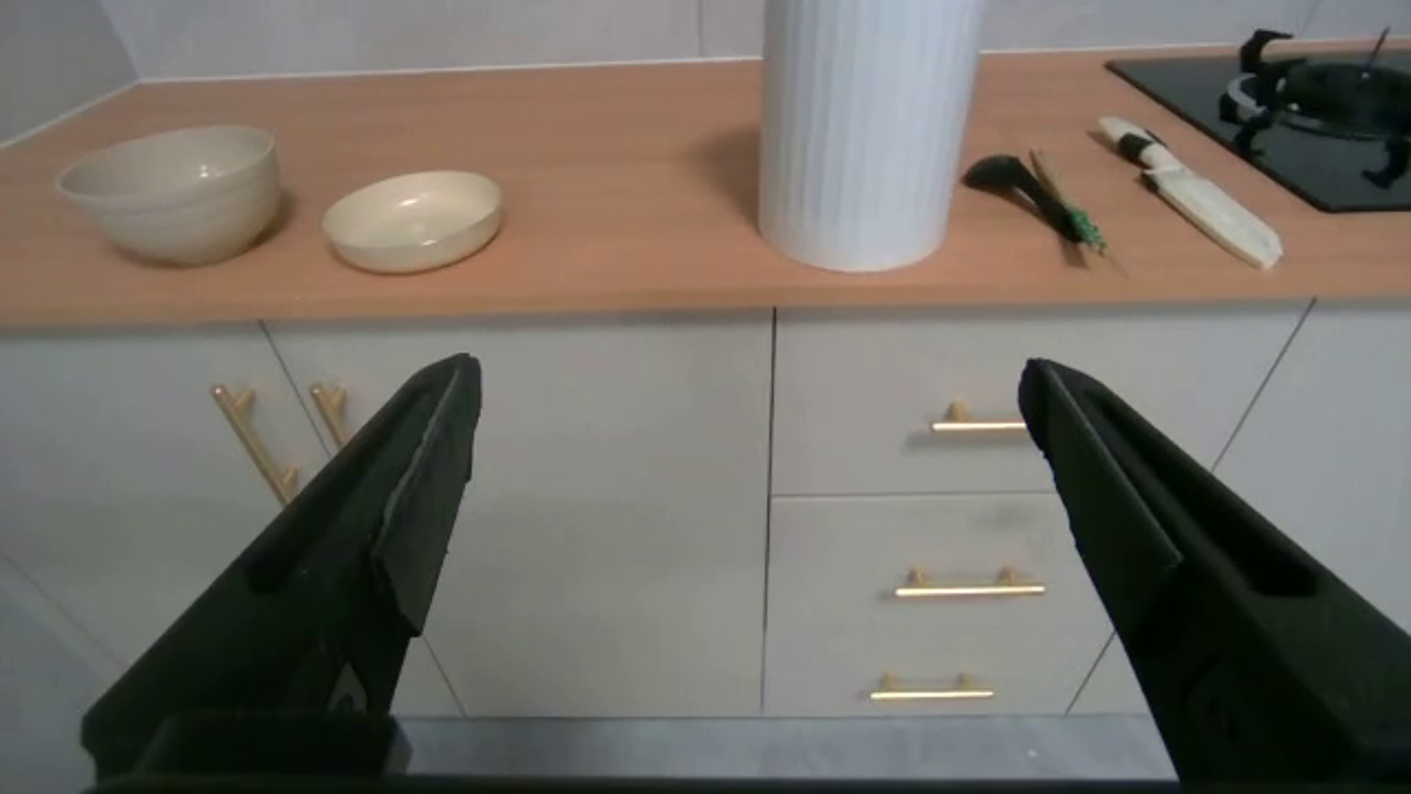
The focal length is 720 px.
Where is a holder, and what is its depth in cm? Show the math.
Position in the image: (869, 129)
Edge pixels: (760, 131), (961, 138)
Size in the image = sqrt((961 - 760)^2 + (138 - 131)^2) = 201 px
Physical size: about 12.6 cm
Distance from the camera = focal length * physical size / size in the image = 720 * 12.6 / 201 = 45.1 cm
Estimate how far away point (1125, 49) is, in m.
0.88
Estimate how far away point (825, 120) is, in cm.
42.8
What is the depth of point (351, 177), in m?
0.65
